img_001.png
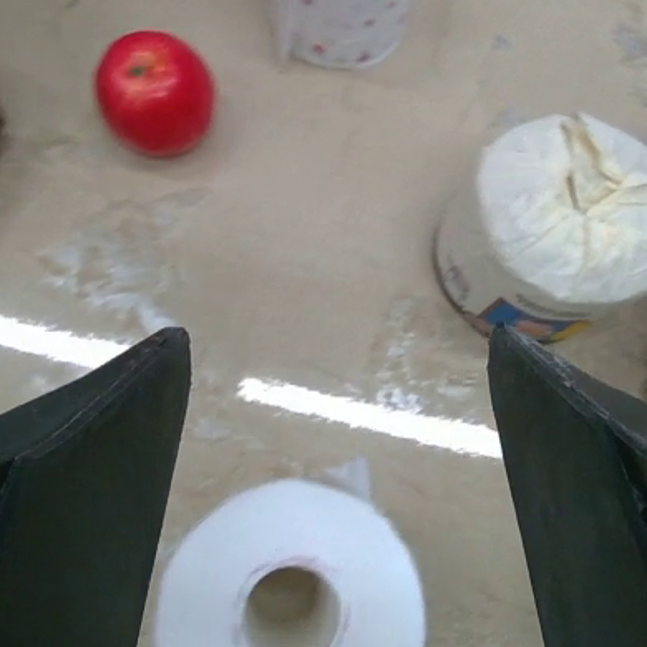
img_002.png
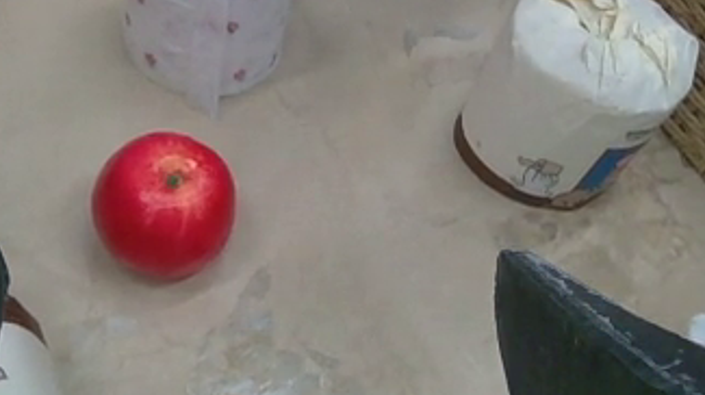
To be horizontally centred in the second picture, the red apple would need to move right.
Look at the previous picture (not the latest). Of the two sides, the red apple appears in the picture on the left.
